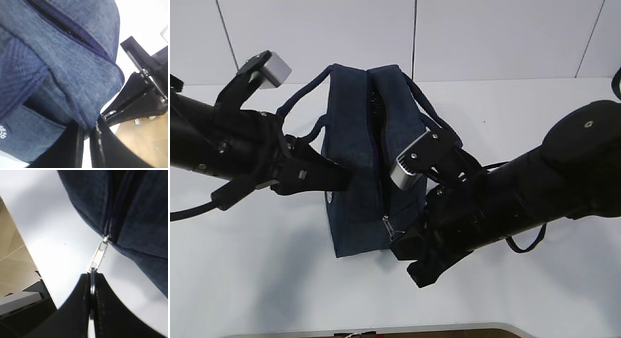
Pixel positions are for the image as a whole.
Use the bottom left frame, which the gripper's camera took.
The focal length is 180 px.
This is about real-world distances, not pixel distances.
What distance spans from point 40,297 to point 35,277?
254 millimetres

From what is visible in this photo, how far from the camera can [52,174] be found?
9.85 inches

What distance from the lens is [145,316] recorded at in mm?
178

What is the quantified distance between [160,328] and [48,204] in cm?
19.2

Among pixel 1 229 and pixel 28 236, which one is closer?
pixel 28 236

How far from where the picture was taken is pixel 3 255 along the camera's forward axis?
3.847 feet

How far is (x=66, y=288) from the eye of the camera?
20.5 cm

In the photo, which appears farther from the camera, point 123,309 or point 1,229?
point 1,229

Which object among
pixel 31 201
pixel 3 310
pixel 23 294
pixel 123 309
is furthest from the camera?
pixel 23 294

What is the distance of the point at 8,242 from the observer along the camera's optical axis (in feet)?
3.901

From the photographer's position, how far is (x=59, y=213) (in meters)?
0.231

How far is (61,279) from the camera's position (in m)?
0.209

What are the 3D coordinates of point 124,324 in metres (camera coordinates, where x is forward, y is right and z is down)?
(0.066, 0.014, 0.025)

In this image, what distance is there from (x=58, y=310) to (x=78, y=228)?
0.499ft

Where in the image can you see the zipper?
(99,254)

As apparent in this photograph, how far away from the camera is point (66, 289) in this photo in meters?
0.205

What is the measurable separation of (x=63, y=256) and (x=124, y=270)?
7.2cm

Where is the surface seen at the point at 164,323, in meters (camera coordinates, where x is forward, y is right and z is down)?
(0.172, 0.076, 0.066)
